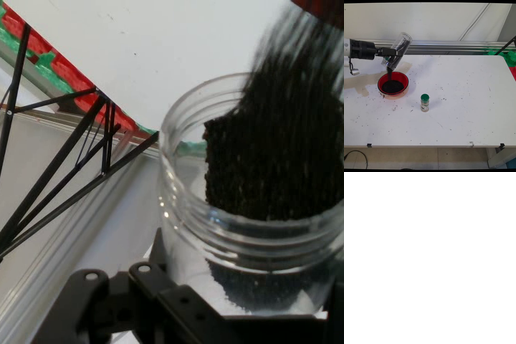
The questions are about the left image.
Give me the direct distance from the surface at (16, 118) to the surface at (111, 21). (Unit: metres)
The distance is about 1.976 metres.
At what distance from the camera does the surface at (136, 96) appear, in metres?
0.729 metres or so.
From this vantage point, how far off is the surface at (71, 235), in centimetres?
Close to 113.1 centimetres.
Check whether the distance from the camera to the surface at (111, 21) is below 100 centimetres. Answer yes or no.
yes
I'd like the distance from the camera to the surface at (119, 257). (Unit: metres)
I'd say 1.030 metres.
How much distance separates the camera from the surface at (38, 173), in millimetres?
Around 1749 millimetres.
